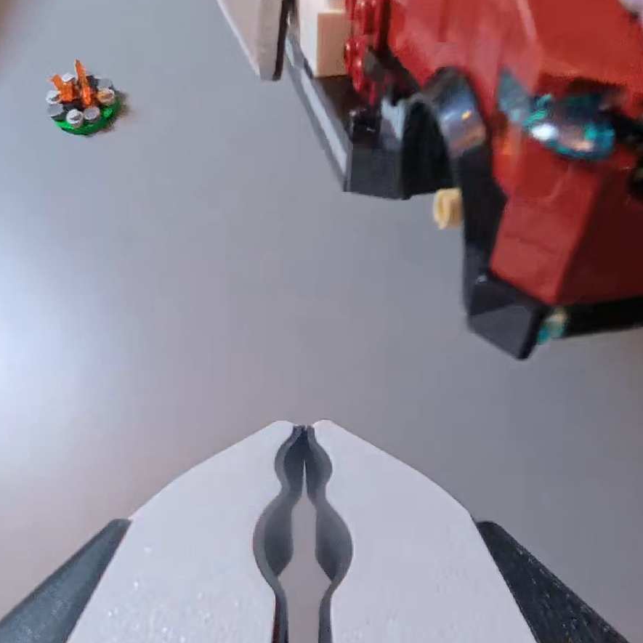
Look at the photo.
> Is the spot at pixel (94, 98) farther from the camera than the spot at pixel (304, 449)? Return JSON.
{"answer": true}
> From where the camera stands, is the spot at pixel (388, 111) or the spot at pixel (527, 314) closer? Return JSON.
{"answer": "spot at pixel (527, 314)"}
> Tell me the distance between the camera and the spot at pixel (285, 216). Measure in cm. Return JSON.
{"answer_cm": 26.7}
